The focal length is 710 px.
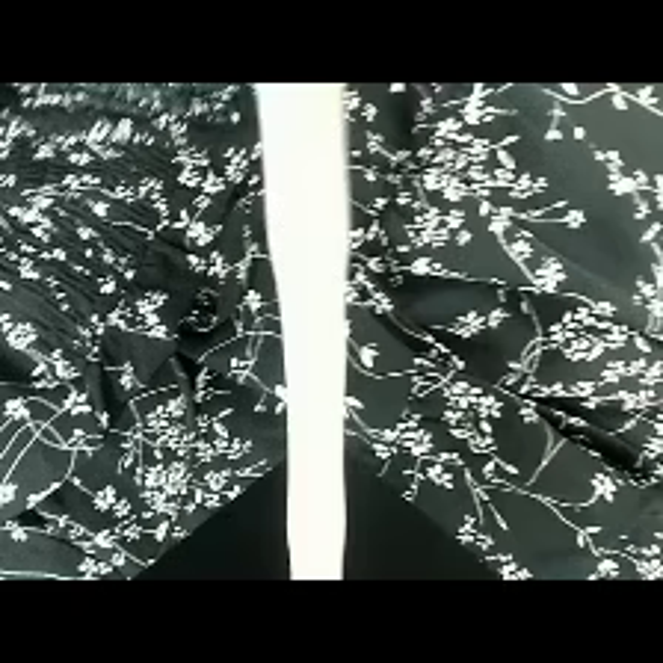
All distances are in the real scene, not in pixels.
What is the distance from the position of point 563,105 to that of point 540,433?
0.116 metres

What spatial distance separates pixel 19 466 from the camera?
10.37 inches

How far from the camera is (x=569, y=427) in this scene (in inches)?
9.53

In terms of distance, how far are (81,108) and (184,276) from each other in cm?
7.4

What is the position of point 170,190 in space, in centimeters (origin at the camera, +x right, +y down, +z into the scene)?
(-4.6, -5.1, 23.5)

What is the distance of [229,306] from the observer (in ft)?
0.804

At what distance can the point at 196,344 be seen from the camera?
25.5cm

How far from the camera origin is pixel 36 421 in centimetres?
26.3

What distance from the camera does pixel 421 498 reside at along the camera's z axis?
250mm

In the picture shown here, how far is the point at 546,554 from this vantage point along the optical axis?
0.228 metres

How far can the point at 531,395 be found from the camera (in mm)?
245

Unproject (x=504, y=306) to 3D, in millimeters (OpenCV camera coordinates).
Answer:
(68, -14, 249)

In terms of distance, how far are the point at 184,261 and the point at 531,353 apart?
0.403 feet

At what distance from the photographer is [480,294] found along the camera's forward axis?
25.0 centimetres

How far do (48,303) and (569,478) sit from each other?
0.608 ft

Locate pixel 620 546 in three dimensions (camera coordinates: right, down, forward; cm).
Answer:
(9.6, 6.2, 22.1)

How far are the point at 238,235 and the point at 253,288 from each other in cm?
1.9
